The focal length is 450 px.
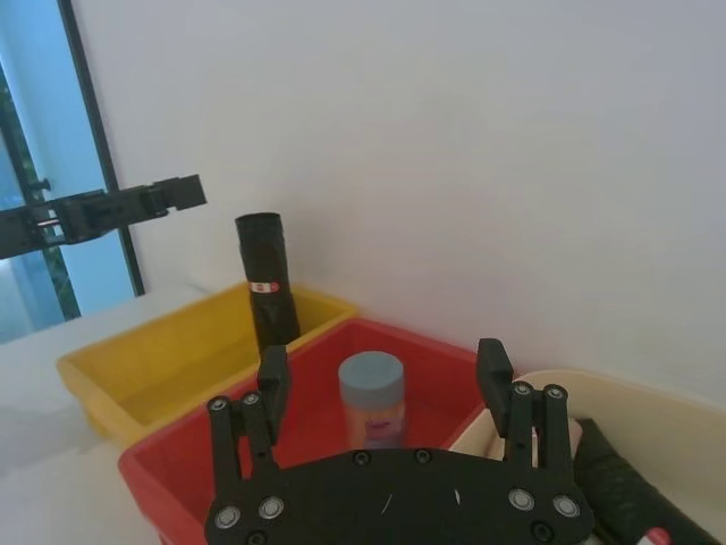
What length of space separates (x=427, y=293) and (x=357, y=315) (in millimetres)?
87

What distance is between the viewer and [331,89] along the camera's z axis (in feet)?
1.351

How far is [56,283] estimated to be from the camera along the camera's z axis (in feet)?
6.674

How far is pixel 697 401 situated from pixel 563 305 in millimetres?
99

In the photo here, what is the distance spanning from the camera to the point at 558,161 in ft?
0.979

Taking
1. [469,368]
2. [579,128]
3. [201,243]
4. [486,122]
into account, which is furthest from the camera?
[201,243]

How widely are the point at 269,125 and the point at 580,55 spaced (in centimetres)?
32.2

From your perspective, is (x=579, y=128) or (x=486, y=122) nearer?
(x=579, y=128)

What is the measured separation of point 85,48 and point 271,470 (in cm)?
88.2

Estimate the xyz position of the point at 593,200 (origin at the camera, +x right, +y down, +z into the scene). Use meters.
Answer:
(0.151, -0.047, 0.292)

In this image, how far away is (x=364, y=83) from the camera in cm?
38.5

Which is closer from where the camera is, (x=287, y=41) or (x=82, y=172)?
(x=287, y=41)

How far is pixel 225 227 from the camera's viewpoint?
614 millimetres

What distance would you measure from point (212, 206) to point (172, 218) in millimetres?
140

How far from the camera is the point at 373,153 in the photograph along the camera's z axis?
403 millimetres

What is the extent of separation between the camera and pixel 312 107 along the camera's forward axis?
434 mm

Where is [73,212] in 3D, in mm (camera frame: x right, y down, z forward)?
(-185, -38, 280)

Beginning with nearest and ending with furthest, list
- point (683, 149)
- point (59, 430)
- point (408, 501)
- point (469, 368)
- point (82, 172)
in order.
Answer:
point (408, 501)
point (683, 149)
point (469, 368)
point (59, 430)
point (82, 172)

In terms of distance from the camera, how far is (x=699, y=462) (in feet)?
0.932

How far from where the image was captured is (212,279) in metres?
0.683

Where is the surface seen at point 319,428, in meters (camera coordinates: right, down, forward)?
(-0.040, 0.138, 0.392)

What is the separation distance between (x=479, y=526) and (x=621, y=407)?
260 millimetres

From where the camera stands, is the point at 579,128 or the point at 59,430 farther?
the point at 59,430
